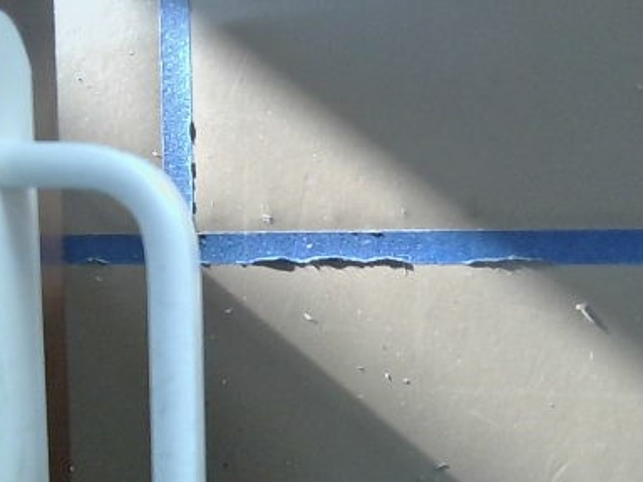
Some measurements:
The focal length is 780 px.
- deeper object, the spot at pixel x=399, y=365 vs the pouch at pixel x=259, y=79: no pouch visible
